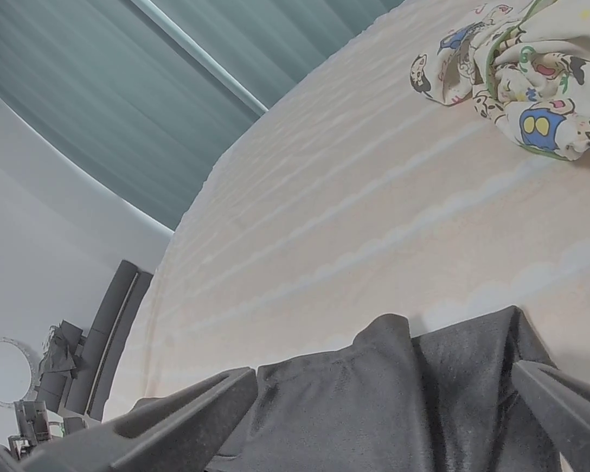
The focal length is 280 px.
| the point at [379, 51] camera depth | 548 mm |
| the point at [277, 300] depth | 299 mm |
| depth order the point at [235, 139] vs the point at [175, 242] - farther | the point at [235, 139] |
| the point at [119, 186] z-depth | 2302 mm |
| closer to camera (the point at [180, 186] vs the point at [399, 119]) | the point at [399, 119] |
